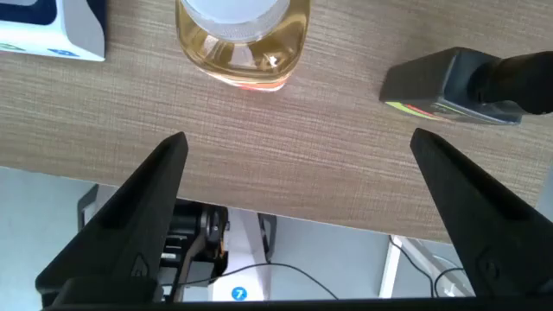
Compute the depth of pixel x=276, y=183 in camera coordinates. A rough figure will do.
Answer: 286 mm
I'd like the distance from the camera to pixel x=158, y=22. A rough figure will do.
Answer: 262 mm
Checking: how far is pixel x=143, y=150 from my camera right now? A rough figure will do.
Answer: 279 mm
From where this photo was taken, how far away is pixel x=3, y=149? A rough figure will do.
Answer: 278 mm
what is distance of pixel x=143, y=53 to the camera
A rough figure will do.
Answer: 266 mm
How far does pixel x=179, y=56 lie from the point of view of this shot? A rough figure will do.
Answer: 266 mm
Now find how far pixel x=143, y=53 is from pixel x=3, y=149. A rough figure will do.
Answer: 173 mm
